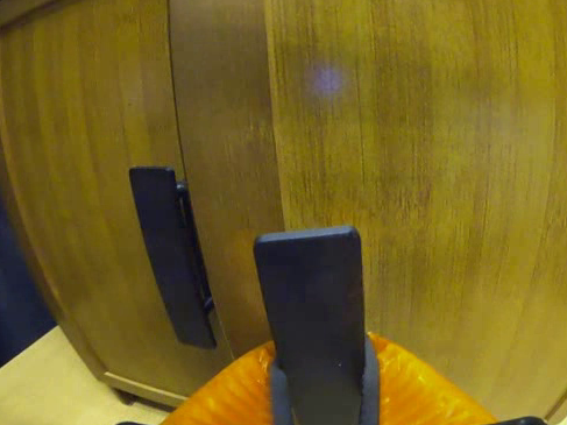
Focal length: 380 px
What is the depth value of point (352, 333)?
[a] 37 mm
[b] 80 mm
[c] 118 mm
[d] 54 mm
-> c
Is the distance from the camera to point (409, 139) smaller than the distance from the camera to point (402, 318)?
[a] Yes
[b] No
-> a
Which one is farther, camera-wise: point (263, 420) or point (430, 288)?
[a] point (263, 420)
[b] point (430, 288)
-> b
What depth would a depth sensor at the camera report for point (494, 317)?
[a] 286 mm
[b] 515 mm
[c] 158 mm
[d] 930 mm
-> c
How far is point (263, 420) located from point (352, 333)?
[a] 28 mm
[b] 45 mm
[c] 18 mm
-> b
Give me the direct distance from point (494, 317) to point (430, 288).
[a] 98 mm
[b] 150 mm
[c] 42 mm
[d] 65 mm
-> c
